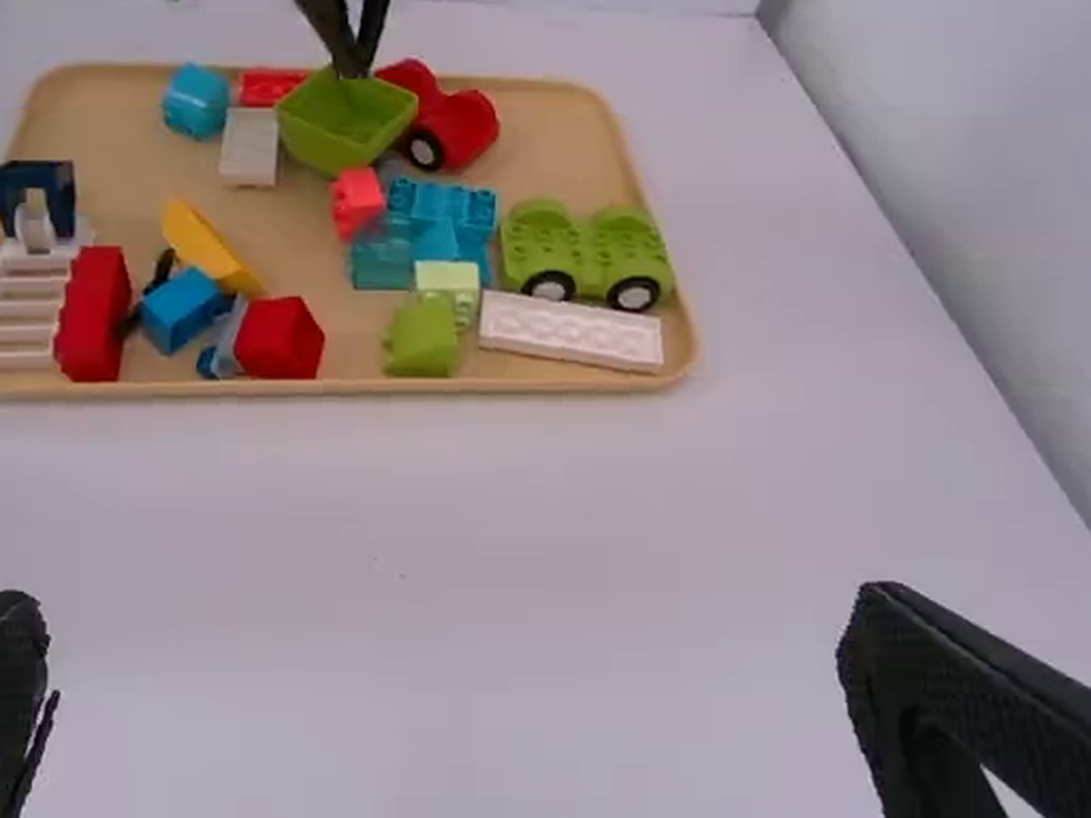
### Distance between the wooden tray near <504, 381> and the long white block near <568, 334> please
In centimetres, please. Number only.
4.5

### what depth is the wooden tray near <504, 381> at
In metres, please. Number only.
0.415

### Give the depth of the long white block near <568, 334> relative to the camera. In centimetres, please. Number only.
43.3

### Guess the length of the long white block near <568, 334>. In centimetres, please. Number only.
9.6

